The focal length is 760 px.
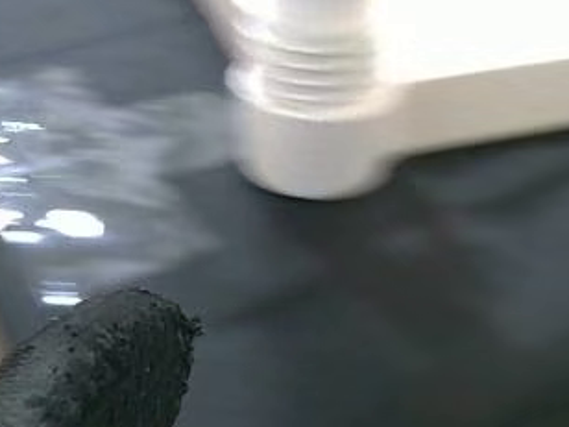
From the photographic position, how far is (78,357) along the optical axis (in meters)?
0.076

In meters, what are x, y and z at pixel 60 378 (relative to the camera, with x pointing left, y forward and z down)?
(0.021, 0.073, 0.016)

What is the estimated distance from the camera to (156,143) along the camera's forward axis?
1.008 ft

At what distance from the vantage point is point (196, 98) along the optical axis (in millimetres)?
335

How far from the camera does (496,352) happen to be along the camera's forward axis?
232 millimetres

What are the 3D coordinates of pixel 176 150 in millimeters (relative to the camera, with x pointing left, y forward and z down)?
(41, 303, -24)

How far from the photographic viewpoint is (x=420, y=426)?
21.1 centimetres

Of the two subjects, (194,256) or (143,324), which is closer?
(143,324)

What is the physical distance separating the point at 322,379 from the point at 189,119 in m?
0.146

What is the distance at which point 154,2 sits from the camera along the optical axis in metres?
0.411

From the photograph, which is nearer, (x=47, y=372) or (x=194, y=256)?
(x=47, y=372)

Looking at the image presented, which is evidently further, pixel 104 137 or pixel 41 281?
pixel 104 137

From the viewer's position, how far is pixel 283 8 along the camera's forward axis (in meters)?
0.251

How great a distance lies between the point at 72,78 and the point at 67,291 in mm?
140

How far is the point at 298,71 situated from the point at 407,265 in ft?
0.248

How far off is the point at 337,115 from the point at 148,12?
0.593ft

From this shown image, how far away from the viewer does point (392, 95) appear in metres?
0.280

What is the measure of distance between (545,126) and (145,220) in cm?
17.3

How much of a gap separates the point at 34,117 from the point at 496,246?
7.69 inches

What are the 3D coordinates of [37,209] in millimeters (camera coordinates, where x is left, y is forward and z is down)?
(85, 275, -1)

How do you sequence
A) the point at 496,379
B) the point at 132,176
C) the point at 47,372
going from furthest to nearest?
1. the point at 132,176
2. the point at 496,379
3. the point at 47,372

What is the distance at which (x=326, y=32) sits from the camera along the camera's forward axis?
25.1 cm

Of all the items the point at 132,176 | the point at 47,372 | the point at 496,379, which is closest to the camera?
the point at 47,372
